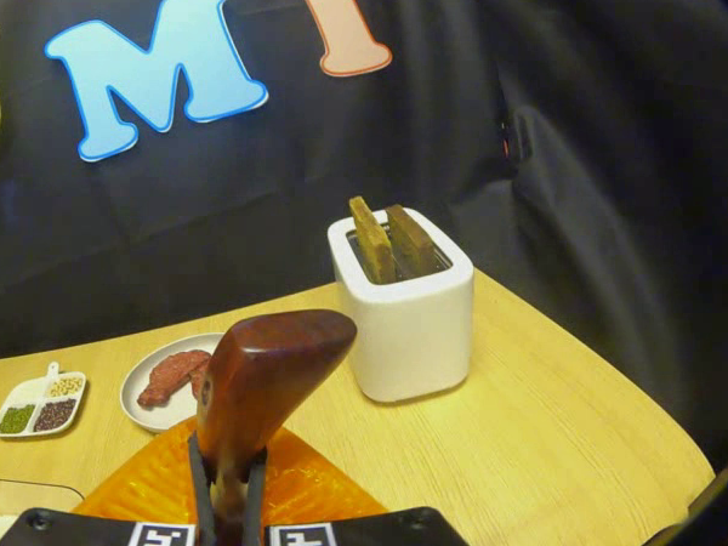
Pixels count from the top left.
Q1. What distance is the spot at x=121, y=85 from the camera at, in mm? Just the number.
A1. 481

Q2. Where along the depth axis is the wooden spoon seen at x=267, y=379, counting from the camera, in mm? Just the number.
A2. 83

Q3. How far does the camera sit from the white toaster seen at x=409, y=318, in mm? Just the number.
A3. 337

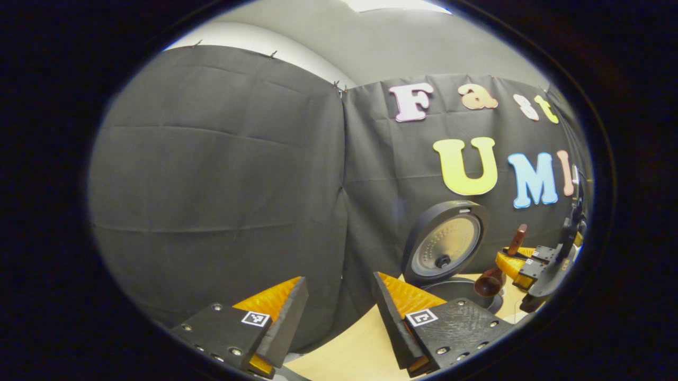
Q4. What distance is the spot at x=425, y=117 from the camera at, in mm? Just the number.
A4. 882

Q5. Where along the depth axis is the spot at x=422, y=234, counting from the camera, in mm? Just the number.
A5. 309

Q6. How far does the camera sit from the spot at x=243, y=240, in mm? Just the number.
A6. 567

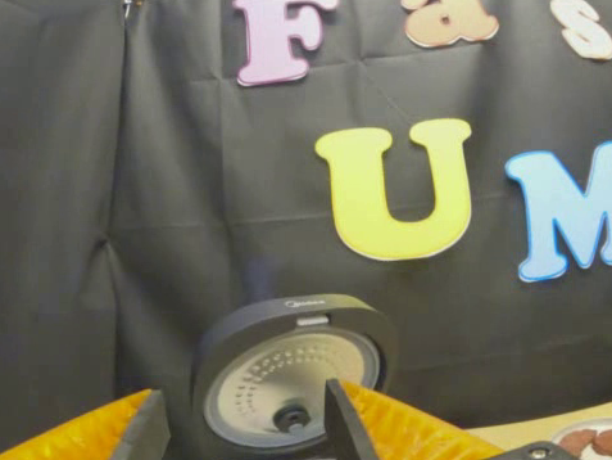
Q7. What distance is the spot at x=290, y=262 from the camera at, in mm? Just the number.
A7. 954

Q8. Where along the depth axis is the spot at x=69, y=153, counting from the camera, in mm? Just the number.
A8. 919

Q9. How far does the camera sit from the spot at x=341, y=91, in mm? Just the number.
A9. 1011

